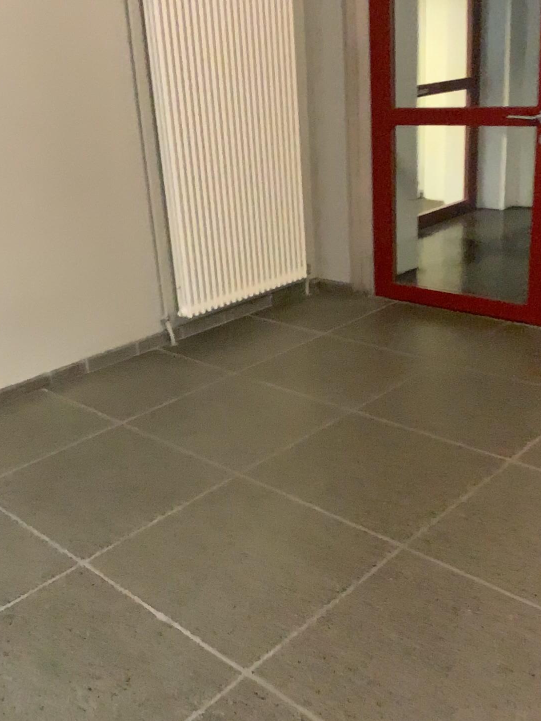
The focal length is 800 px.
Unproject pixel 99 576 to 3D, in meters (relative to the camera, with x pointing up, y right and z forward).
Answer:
(-0.65, -0.51, 2.41)

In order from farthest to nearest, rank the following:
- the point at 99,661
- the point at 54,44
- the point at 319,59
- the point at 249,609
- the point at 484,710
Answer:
the point at 319,59
the point at 54,44
the point at 249,609
the point at 99,661
the point at 484,710

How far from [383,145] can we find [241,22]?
1.08 m

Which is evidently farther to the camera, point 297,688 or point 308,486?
point 308,486

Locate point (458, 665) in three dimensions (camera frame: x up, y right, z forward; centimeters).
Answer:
(-75, 46, 198)

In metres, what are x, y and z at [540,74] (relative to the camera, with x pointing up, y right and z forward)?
(1.33, 1.25, 3.66)

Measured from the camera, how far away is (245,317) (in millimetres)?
4574

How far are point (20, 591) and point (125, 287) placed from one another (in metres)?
2.02

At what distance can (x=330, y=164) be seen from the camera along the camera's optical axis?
15.4 feet

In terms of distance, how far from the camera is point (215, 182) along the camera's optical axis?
422cm

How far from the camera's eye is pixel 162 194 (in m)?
3.98

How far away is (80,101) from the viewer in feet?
12.1

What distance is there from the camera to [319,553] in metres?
2.46

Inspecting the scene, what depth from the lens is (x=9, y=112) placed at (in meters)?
3.43

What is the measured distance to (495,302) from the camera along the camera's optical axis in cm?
438

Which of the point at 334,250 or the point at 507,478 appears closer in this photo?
the point at 507,478

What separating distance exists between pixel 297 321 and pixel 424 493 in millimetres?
1936

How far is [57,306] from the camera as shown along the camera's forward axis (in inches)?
151

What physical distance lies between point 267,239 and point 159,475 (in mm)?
2022

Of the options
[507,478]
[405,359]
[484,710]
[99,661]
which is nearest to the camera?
[484,710]

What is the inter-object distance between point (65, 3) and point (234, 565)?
2.59 m

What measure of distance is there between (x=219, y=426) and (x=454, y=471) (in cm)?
100

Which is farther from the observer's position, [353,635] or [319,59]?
[319,59]
